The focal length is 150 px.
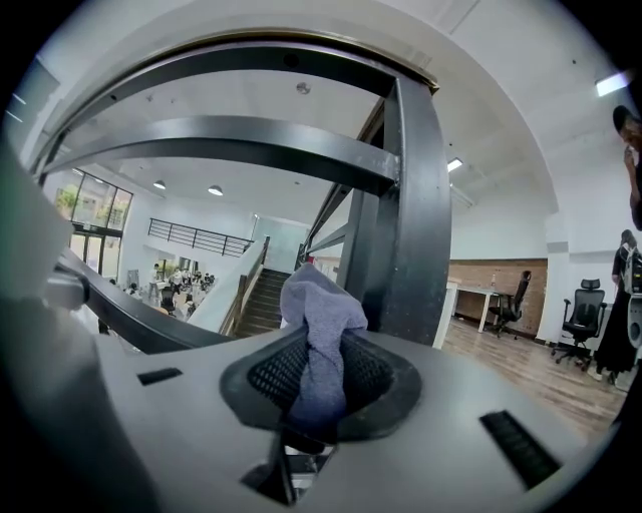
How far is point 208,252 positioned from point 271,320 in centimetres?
426.6

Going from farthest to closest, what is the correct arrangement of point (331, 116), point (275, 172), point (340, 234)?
point (275, 172) > point (331, 116) > point (340, 234)

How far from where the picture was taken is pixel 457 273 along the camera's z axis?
10.366 feet

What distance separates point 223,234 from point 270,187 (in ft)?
9.461

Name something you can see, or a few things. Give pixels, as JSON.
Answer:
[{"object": "crumpled grey-blue cloth", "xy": [319, 307]}, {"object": "handrail post", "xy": [407, 231]}]

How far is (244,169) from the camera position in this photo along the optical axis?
5.086 meters

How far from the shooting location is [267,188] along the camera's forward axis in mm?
5888

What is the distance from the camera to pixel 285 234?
7942 mm

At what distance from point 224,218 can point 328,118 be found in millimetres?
5805

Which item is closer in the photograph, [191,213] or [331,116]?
[331,116]

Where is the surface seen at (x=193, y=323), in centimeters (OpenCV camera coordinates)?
(-199.6, 107.9, 181.5)

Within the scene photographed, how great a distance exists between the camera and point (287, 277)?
19.290ft

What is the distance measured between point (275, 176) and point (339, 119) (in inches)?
144.77

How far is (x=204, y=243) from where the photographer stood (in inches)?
225.69

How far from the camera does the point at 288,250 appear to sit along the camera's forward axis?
7845 millimetres

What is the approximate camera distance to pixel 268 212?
6465 mm

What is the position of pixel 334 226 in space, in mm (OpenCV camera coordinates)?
(549, -1176, 6594)

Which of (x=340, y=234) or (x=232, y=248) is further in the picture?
(x=232, y=248)
